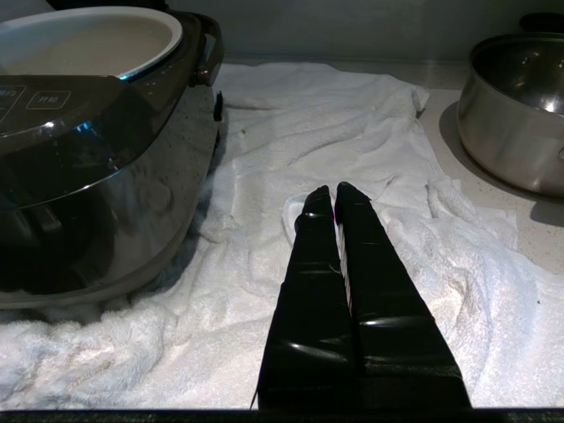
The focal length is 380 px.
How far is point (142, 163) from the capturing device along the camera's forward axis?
262mm

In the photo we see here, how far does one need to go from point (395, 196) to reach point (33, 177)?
33.1 cm

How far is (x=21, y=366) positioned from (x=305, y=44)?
23.25 inches

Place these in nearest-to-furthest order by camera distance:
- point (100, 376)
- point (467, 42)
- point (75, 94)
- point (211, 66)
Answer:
point (75, 94)
point (100, 376)
point (211, 66)
point (467, 42)

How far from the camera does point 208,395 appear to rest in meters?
0.284

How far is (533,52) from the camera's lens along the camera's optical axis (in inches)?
19.28

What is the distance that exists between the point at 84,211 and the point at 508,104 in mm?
399

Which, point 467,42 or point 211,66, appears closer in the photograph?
point 211,66

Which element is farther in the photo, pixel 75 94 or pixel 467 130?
pixel 467 130

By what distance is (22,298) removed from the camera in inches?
11.18

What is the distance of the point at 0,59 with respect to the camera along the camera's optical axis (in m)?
0.425

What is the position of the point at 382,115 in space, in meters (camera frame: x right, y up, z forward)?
(0.143, 0.135, 0.529)

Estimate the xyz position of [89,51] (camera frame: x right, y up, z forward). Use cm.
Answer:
(-23.0, 19.1, 47.1)

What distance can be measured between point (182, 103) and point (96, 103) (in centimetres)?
9.2

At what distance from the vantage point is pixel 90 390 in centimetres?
28.5

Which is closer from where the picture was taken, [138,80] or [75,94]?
[75,94]

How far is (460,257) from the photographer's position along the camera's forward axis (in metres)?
0.317

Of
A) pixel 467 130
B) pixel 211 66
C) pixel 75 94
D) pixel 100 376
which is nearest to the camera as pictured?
pixel 75 94

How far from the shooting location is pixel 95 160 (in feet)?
0.771

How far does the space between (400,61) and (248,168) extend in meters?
0.364

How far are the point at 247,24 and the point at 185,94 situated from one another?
391 mm

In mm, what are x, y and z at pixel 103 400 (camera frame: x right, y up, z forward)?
(-129, -138, 282)

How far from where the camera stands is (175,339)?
31.6cm
